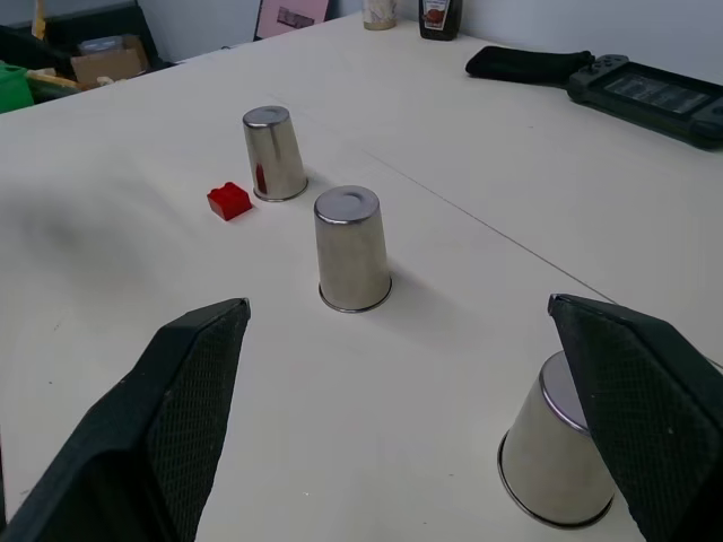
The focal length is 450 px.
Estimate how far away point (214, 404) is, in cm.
7.8
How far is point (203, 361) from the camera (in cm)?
7.4
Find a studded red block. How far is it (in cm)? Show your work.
Pixel: (229, 202)
Edges: (211, 209), (246, 192)
Size in the image = sqrt((246 - 211)^2 + (209 - 192)^2) = 39 px
True size ≈ 3.6 cm
Distance = focal length * true size / size in the image = 450 * 3.6 / 39 = 41.5 cm
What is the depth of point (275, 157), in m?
0.402
